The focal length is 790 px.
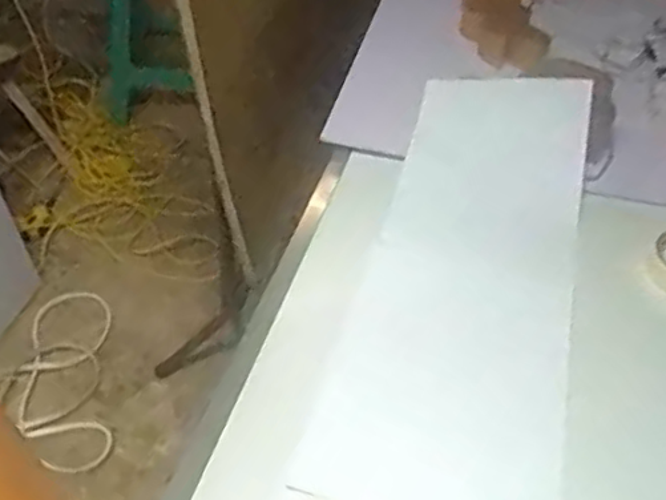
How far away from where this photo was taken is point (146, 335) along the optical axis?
5.700ft

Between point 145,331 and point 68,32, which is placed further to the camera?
point 68,32

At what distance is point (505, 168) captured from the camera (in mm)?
1191

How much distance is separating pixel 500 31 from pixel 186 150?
3.629 feet

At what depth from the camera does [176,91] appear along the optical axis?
2.142 metres

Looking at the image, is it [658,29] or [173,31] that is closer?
[658,29]

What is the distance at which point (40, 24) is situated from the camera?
2413 mm

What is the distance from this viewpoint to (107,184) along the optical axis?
2.042 m

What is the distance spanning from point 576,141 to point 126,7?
63.33 inches

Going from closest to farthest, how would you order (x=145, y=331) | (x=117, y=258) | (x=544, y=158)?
(x=544, y=158) → (x=145, y=331) → (x=117, y=258)

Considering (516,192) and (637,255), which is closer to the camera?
(637,255)

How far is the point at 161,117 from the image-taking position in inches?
85.80

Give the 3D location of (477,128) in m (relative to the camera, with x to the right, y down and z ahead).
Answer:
(0.215, -0.181, 1.169)

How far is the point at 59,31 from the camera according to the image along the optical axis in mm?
2386

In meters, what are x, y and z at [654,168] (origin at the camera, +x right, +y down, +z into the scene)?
(0.372, -0.095, 0.903)

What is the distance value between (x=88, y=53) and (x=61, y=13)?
164 millimetres

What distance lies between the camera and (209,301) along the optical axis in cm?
179.7

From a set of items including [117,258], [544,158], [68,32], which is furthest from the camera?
[68,32]

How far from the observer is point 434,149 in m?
1.271

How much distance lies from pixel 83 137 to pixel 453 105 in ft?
4.195

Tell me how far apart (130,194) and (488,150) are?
1.126 metres

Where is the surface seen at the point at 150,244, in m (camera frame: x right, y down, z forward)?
(-0.440, -0.014, 1.931)

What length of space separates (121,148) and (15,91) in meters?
0.322
